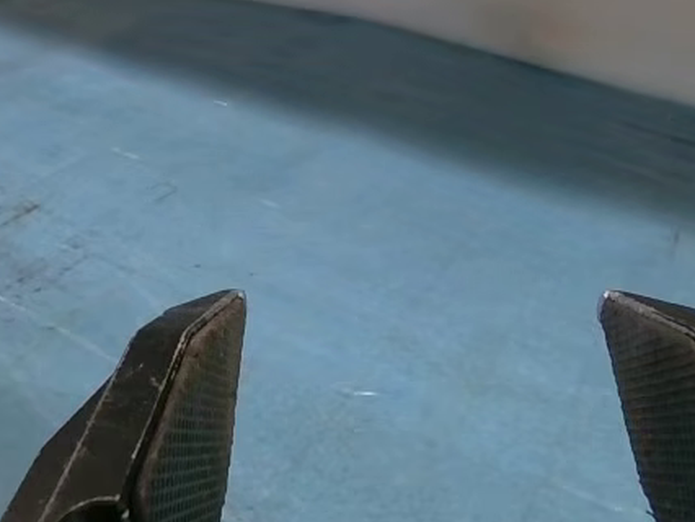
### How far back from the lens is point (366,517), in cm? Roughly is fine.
20 cm from the camera.

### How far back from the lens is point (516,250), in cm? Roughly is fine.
31 cm from the camera.

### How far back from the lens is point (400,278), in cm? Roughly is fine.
29 cm from the camera.

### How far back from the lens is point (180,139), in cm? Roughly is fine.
39 cm from the camera.

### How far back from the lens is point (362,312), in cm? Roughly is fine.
27 cm from the camera.

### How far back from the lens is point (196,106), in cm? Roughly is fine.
43 cm from the camera.

